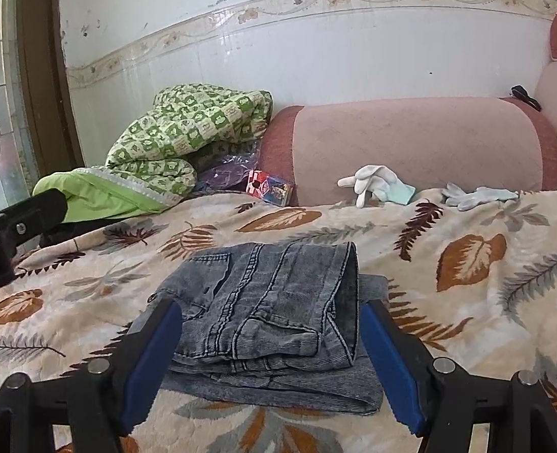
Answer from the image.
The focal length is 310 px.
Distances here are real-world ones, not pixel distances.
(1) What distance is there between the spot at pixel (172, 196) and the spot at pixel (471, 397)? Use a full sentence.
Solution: The Euclidean distance from the spot at pixel (172, 196) to the spot at pixel (471, 397) measures 0.711 m.
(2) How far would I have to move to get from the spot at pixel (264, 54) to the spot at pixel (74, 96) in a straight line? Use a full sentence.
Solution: The Euclidean distance from the spot at pixel (264, 54) to the spot at pixel (74, 96) measures 0.843 m.
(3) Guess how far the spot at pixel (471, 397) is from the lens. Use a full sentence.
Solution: Measured from the camera, the spot at pixel (471, 397) is 0.061 m away.
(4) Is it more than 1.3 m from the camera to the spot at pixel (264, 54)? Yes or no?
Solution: no
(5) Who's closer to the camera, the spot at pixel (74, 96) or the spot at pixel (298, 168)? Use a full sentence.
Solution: Of the spot at pixel (74, 96) and the spot at pixel (298, 168), the one in front from the camera's view is the spot at pixel (298, 168).
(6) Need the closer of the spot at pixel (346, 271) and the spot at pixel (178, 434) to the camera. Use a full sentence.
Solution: Of the spot at pixel (346, 271) and the spot at pixel (178, 434), the lower depth value goes to the spot at pixel (178, 434).
